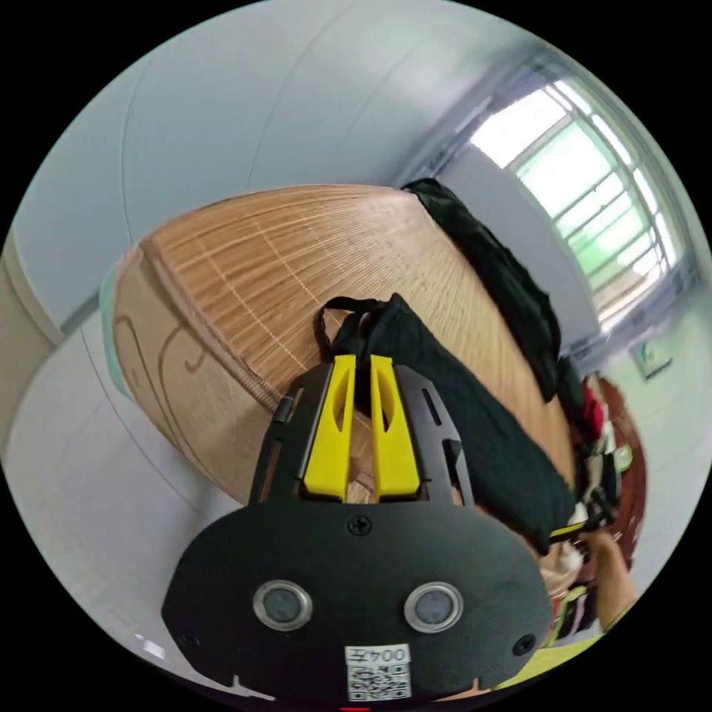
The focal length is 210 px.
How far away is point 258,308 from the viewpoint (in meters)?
0.22

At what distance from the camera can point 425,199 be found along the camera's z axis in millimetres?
748

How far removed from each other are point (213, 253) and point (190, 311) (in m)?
0.08

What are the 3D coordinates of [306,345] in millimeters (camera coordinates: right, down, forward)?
(-59, -19, 239)

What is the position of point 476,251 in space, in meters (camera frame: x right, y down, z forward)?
(0.549, -0.514, 0.792)

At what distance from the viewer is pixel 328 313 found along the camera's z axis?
27.3 centimetres

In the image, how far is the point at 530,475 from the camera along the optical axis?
13.53 inches

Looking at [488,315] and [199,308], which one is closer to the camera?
[199,308]

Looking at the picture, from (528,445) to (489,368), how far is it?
0.747 feet

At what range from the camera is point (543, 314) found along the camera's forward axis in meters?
0.77

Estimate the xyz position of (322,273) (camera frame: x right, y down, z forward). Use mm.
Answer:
(-52, -133, 294)

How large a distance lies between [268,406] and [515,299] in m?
1.00

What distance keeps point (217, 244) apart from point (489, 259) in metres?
1.01

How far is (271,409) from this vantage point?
19.4 cm

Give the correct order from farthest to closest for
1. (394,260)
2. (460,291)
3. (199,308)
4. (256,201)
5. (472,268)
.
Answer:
(472,268) > (460,291) > (394,260) > (256,201) > (199,308)

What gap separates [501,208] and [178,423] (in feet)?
9.78

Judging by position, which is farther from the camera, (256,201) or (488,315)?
(488,315)

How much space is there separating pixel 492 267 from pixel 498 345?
1.408ft

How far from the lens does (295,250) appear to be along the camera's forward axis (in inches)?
10.73

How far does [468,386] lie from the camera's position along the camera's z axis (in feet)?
1.04

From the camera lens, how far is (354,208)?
15.98 inches

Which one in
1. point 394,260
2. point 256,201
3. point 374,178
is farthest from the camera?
point 374,178

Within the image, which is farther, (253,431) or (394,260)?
(394,260)
